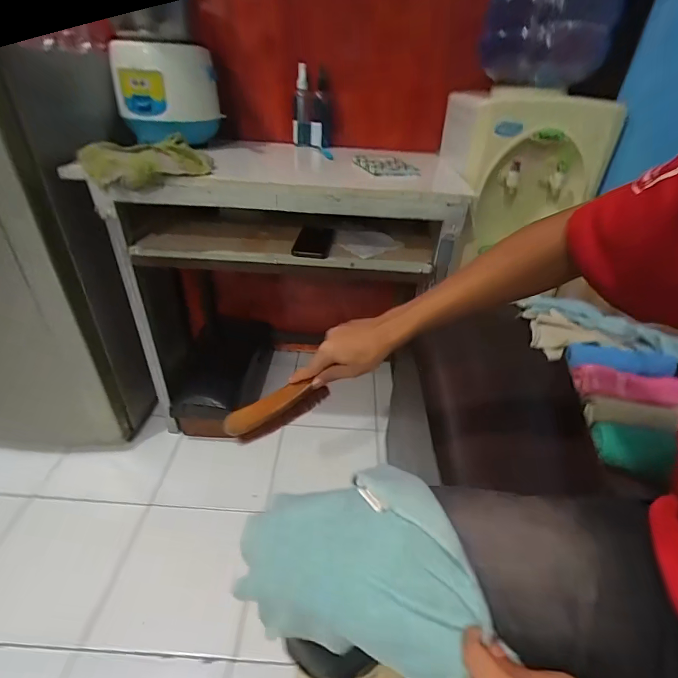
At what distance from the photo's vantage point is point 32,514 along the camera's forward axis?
960 mm

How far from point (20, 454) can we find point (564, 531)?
1.36 meters

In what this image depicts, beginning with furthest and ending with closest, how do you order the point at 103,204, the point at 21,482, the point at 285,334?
the point at 285,334 → the point at 21,482 → the point at 103,204

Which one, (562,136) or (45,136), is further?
(45,136)

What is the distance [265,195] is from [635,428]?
70.0cm

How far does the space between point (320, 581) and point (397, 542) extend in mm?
79

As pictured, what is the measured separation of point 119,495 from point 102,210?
735 millimetres

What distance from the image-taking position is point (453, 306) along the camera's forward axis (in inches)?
16.38

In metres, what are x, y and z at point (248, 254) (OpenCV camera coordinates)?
(-0.201, -0.187, 0.838)

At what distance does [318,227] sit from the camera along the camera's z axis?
96.2cm

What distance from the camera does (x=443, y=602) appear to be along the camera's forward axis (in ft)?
1.03

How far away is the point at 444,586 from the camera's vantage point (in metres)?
0.32

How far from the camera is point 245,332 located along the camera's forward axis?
1529mm

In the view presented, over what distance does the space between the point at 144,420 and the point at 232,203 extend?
76.9 centimetres

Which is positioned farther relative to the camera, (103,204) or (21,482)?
(21,482)

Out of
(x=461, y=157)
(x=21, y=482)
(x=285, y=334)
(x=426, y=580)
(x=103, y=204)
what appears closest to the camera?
(x=426, y=580)

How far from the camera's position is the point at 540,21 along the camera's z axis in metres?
0.82

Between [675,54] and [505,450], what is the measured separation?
916 millimetres

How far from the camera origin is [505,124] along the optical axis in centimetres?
82.0

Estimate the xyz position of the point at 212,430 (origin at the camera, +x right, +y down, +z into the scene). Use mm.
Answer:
(-398, 289, 1193)

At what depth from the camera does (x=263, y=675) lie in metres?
0.72

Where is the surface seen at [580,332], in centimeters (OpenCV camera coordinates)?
(41.0, -1.1, 64.6)

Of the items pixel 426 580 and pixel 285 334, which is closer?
pixel 426 580
